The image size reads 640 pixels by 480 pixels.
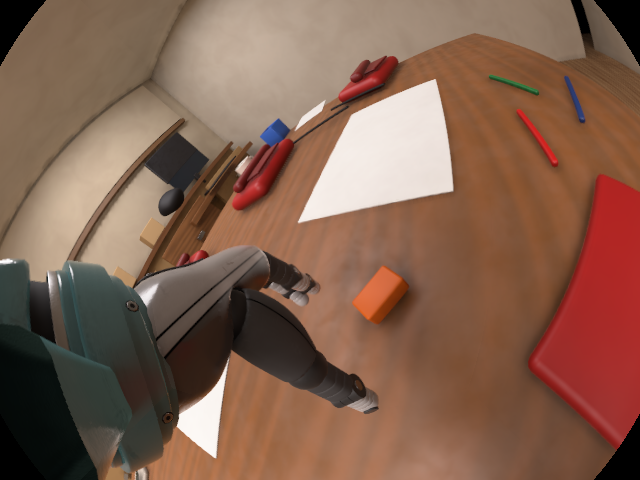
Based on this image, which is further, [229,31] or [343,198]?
[229,31]

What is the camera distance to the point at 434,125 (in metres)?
0.302

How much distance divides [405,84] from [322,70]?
6.216 feet

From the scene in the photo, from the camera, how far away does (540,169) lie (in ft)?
0.468

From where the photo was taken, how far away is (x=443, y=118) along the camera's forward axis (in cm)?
29.5

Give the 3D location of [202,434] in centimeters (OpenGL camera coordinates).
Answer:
(-20.8, -34.5, -23.9)

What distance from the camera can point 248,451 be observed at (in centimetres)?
18.0

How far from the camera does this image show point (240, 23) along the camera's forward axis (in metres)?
1.402

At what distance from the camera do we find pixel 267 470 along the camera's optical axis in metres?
0.149

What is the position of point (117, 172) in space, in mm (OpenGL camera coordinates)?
(-2288, 763, -1643)

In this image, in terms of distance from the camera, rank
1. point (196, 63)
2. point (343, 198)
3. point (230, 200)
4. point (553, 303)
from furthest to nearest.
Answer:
1. point (196, 63)
2. point (230, 200)
3. point (343, 198)
4. point (553, 303)

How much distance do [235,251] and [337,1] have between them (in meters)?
2.428

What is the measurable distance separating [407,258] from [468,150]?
17.6 centimetres

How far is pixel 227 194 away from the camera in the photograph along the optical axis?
2.273 metres

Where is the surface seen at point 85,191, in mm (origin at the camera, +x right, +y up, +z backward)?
(-2496, 516, -1325)

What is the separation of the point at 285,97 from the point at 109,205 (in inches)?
93.34

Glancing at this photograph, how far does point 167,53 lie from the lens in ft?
5.386

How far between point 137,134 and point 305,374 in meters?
3.174

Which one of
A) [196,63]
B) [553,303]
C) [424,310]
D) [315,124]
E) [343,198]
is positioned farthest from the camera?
[196,63]

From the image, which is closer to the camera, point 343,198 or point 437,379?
point 437,379

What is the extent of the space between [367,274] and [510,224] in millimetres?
164

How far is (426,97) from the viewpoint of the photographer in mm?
371
